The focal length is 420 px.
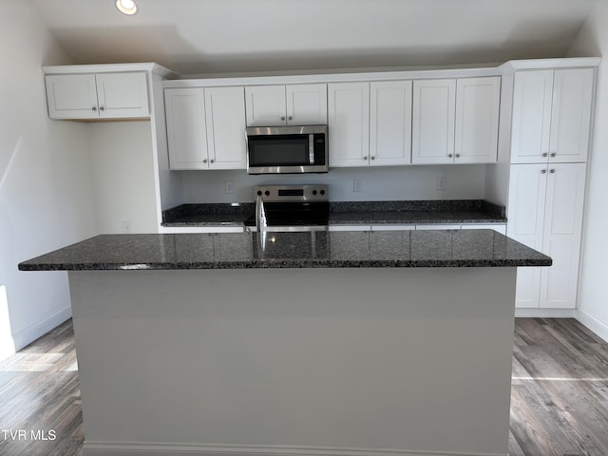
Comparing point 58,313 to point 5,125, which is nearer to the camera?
point 5,125

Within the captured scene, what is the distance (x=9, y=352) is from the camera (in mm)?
3143

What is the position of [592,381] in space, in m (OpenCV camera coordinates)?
(1.79, 0.95, 2.64)

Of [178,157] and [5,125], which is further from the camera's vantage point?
[178,157]

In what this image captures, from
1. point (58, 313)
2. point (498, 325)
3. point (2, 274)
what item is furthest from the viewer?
point (58, 313)

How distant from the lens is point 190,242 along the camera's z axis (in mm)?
1972

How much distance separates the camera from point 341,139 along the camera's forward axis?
369 centimetres

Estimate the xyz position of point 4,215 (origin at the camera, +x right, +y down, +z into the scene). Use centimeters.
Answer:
(-219, -9, 310)

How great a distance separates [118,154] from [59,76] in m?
0.84

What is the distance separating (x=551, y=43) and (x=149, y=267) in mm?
3736

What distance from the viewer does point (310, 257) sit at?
5.35ft

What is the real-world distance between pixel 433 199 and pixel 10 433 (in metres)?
3.62

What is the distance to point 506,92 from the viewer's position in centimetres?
344

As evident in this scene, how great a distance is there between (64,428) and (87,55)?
310 centimetres

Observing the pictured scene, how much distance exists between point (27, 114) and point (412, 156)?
124 inches

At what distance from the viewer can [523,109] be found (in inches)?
133

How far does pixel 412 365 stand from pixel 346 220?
189 cm

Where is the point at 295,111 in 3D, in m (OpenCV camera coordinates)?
(-0.07, -1.01, 3.67)

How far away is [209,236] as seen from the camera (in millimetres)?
2121

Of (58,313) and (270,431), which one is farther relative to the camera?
(58,313)

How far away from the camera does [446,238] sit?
1933 mm

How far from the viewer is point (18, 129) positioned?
3.21 metres

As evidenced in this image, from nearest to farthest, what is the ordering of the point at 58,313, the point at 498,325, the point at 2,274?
the point at 498,325 → the point at 2,274 → the point at 58,313
